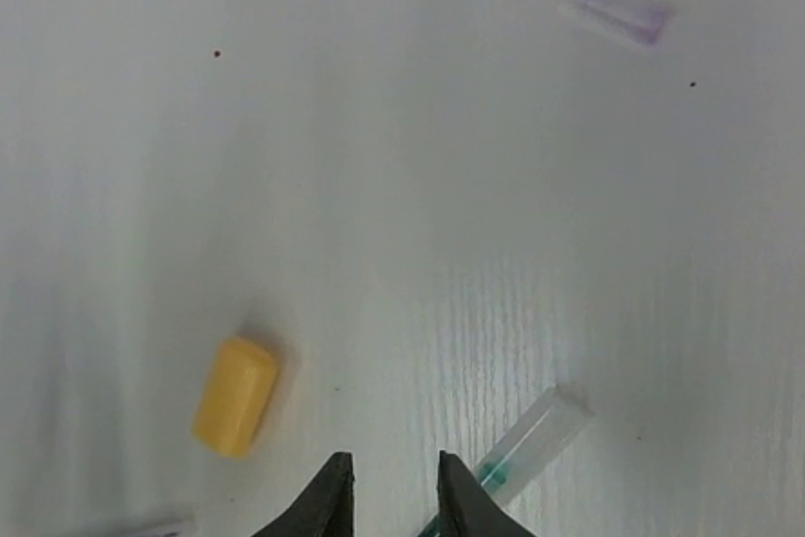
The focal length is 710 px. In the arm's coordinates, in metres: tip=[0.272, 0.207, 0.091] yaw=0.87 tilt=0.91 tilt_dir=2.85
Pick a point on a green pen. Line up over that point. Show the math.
Green pen: at (556, 416)
Spot straight below the gripper: (511, 425)
Error right in the picture: about 0.014 m
Error up in the picture: about 0.004 m
Picture right, in the arm's axes = (cos(yaw), sin(yaw)) = (cos(0.87), sin(0.87)) = (0.645, 0.764)
Picture up, in the arm's axes = (-sin(yaw), cos(yaw)) = (-0.764, 0.645)
Move = error right * picture right + error up * picture up = 0.014 * (0.645, 0.764) + 0.004 * (-0.764, 0.645) = (0.006, 0.013) m
Target = tip + move = (0.272, 0.207) + (0.006, 0.013) = (0.278, 0.220) m
Distance to move = sqrt(0.006^2 + 0.013^2) = 0.014 m
Lined up to begin with (within 0.02 m)? 0.014 < 0.02, so yes
